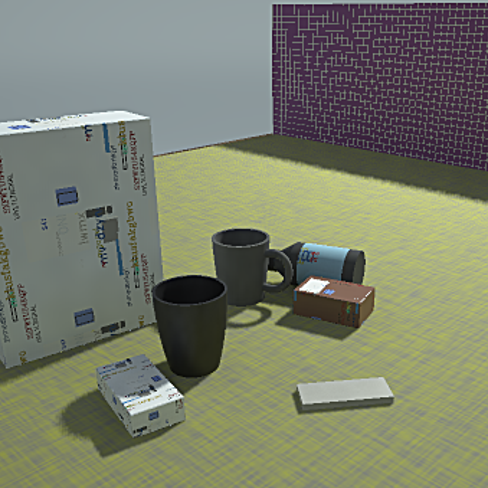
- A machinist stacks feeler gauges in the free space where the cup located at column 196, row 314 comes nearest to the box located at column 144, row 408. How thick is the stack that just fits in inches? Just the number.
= 0.7
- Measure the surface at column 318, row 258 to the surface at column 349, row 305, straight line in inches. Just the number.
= 3.9
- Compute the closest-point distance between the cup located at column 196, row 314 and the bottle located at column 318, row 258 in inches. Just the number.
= 6.9
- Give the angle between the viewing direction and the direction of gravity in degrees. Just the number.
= 70
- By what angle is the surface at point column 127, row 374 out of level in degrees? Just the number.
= 0
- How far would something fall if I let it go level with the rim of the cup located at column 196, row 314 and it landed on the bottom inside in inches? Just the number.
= 3.1
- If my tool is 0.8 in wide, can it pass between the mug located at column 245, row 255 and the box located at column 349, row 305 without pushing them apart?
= no
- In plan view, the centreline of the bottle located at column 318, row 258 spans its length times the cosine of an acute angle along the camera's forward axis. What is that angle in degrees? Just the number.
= 64
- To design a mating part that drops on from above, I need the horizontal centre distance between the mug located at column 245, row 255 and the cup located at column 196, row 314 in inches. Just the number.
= 6.8
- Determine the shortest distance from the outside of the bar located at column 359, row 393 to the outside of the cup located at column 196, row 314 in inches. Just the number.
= 3.4
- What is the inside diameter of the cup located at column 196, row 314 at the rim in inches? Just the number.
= 2.7
